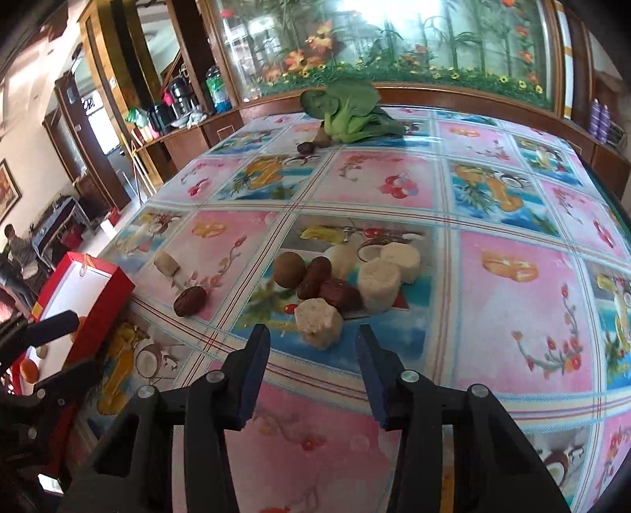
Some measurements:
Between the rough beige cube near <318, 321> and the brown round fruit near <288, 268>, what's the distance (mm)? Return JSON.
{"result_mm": 46}

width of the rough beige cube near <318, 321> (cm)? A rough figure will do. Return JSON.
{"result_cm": 2}

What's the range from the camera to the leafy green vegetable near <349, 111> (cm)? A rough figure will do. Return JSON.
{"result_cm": 28}

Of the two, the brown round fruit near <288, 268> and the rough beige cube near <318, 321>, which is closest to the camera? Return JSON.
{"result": "rough beige cube"}

